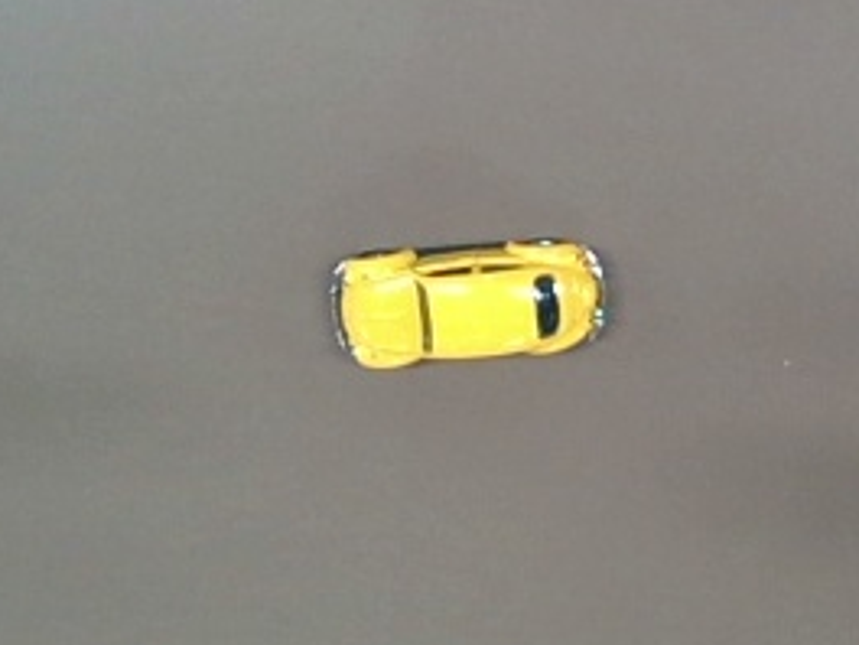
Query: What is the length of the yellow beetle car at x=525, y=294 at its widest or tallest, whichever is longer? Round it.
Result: Approximately 4 inches
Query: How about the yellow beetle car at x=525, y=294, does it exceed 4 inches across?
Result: No
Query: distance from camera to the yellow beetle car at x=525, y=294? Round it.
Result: Approximately 20 inches
